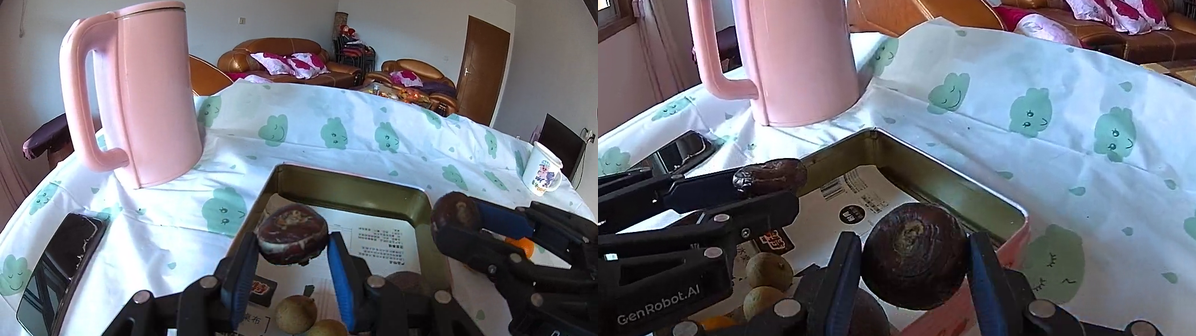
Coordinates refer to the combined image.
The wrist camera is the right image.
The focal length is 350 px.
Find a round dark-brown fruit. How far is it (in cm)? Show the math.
Position in the image: (913, 256)
Opposite edges: (907, 310), (923, 203)
Apparent size = sqrt((923 - 907)**2 + (310 - 203)**2) = 108 px
Real size ~ 3.7 cm
Distance from the camera = focal length * real size / apparent size = 350 * 3.7 / 108 = 12.0 cm
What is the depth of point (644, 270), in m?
0.09
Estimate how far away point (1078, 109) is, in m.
0.33
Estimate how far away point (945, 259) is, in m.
0.11
